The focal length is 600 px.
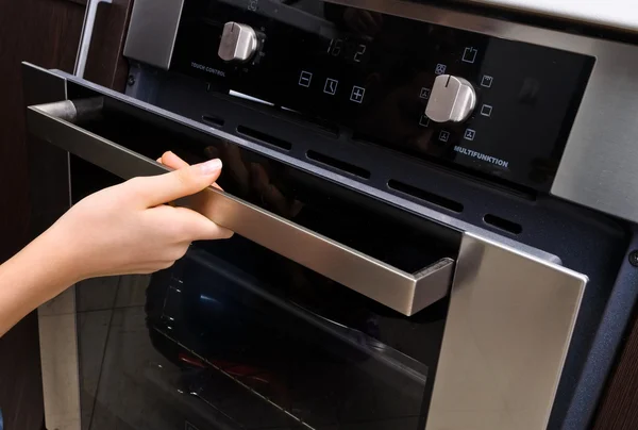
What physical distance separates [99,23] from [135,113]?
197mm

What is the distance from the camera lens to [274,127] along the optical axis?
551mm

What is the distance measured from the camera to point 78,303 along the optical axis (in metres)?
0.66

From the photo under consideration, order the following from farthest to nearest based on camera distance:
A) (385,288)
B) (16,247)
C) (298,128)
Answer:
(16,247)
(298,128)
(385,288)

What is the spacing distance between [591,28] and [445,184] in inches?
5.7

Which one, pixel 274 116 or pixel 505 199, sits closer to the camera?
pixel 505 199

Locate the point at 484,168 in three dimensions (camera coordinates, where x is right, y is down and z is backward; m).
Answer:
(0.12, -0.03, -0.43)

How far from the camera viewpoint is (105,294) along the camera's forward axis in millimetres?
630

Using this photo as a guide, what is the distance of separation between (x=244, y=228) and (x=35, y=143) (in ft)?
1.03

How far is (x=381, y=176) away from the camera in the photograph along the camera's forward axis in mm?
494

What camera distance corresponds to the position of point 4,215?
83 cm

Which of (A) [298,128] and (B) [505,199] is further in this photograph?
(A) [298,128]

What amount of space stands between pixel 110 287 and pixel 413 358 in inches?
13.8

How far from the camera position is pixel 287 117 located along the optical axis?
541 millimetres

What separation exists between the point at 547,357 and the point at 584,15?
0.21 m

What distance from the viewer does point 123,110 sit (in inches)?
20.1

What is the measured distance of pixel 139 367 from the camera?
0.64m

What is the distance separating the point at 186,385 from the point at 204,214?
246mm

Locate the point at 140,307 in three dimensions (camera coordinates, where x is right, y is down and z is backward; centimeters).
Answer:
(-18, 9, -61)

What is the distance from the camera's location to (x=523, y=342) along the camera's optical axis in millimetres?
348

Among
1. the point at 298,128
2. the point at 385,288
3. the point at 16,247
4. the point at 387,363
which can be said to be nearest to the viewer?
the point at 385,288

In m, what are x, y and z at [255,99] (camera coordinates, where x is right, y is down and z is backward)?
(-0.06, -0.11, -0.55)

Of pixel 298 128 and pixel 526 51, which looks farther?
pixel 298 128
